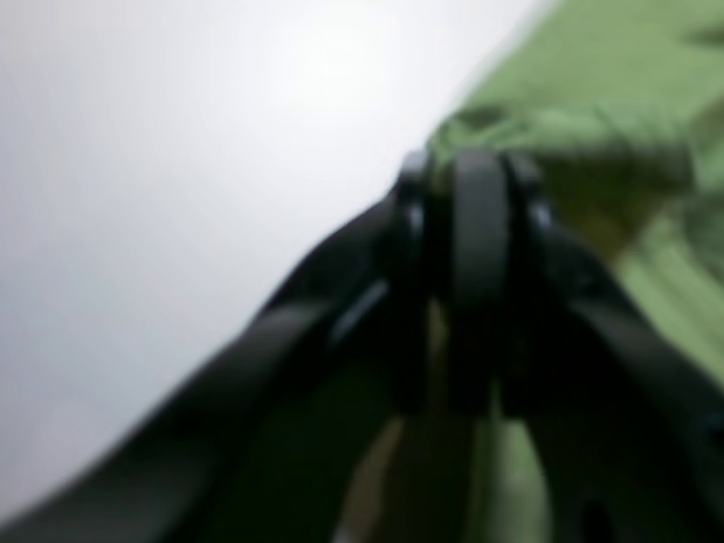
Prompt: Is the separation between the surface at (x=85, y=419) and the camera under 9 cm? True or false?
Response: False.

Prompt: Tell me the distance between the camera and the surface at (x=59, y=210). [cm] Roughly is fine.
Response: The camera is 18 cm from the surface at (x=59, y=210).

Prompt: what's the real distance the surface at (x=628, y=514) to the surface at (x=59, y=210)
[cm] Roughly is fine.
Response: Approximately 16 cm.

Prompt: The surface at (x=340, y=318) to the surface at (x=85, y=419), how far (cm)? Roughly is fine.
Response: Just about 11 cm.

